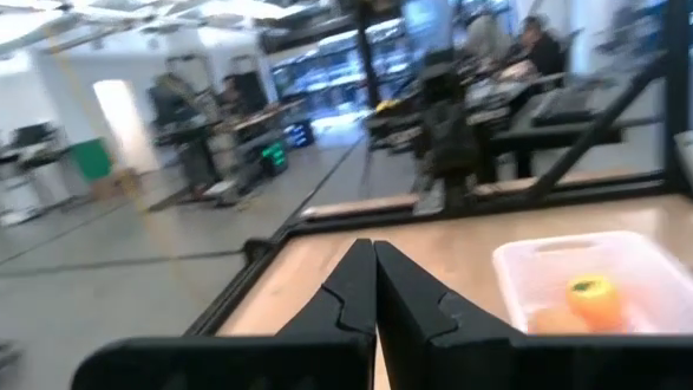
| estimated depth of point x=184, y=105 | 4.60 meters. |
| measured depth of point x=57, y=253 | 4.15 meters. |
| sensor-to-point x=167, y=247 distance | 3.56 meters. |
